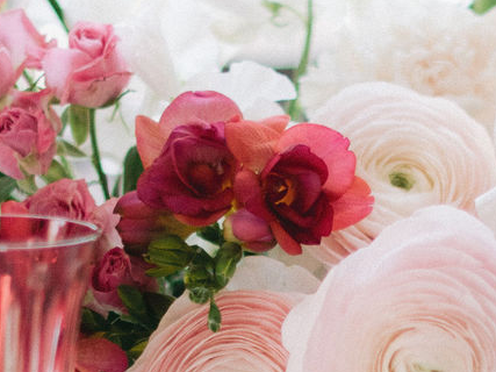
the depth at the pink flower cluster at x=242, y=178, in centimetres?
97.2 centimetres
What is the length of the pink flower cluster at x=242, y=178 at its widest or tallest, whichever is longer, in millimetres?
77 millimetres
